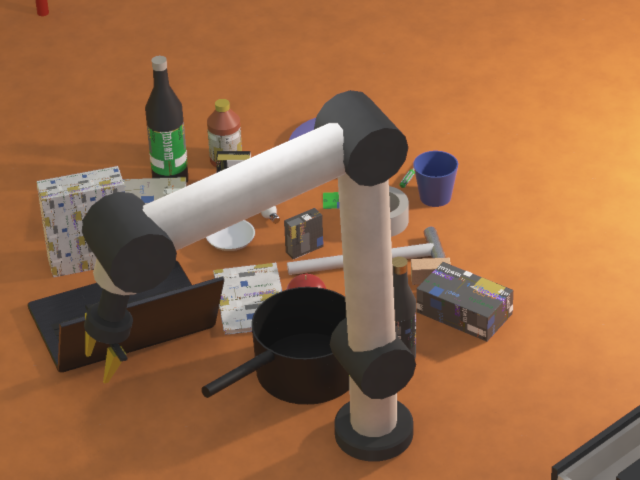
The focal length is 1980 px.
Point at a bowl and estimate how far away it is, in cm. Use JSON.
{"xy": [233, 237], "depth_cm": 397.8}
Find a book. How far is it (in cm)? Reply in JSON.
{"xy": [245, 294], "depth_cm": 382.9}
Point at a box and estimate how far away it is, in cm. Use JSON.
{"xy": [69, 213], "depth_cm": 381.7}
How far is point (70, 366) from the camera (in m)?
3.677
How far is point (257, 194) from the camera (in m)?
3.013
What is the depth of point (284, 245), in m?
3.960
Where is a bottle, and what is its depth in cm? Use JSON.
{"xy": [165, 126], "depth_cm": 400.8}
